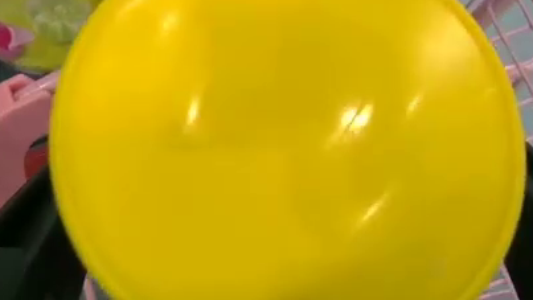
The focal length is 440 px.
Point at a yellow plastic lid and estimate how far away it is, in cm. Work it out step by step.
Position in the image: (287, 136)
Edges: (50, 144), (524, 144)
Span in the image = 524 − 50 = 474 px
True span ≈ 6.7 cm
Depth = focal length × true span ÷ span in the image = 440 × 6.7 ÷ 474 = 6.2 cm
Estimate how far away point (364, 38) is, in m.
0.07
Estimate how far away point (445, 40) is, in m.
0.07
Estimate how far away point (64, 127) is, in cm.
6.1
